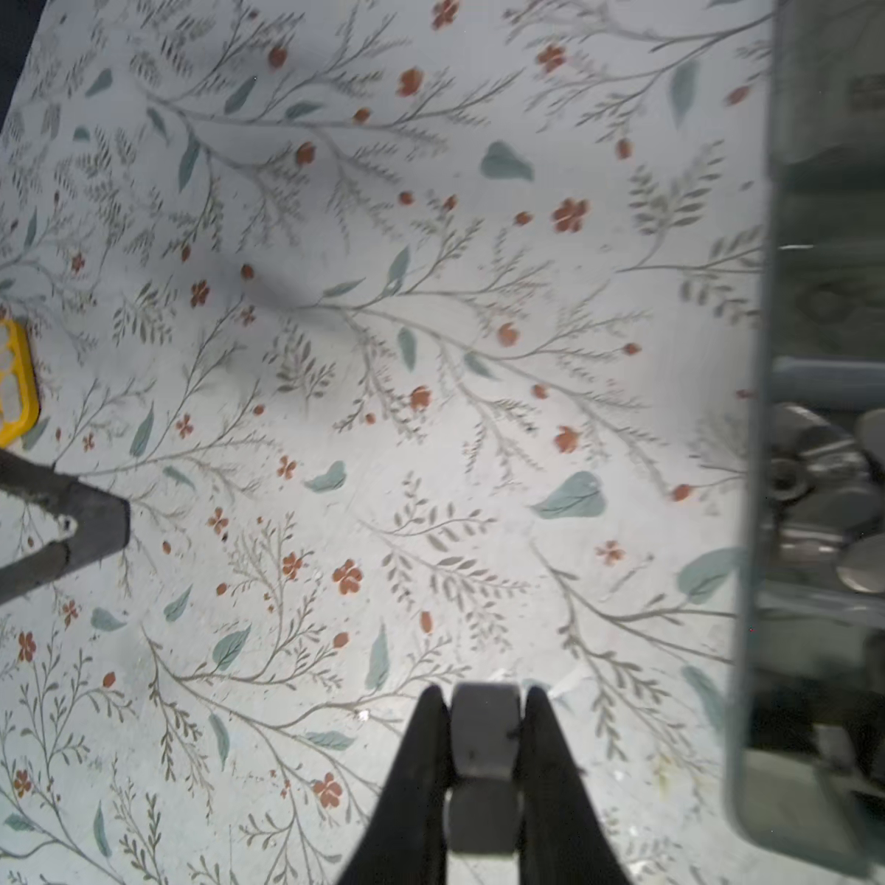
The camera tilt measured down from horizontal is 64 degrees.
